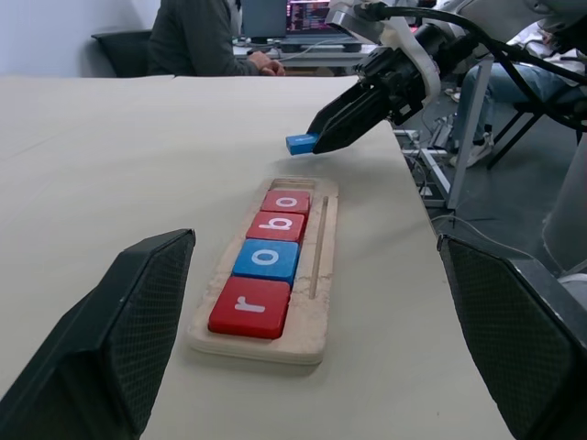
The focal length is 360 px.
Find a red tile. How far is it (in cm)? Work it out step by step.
Location: (249, 309)
Endpoints: (216, 303), (286, 311)
Apparent span = √((286 - 216)² + (311 - 303)²) = 70 px
Actual span ≈ 3.0 cm
Distance from the camera = focal length × actual span / apparent span = 360 × 3.0 / 70 = 15.4 cm
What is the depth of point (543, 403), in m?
0.062
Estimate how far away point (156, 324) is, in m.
0.073
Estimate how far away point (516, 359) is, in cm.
6.8
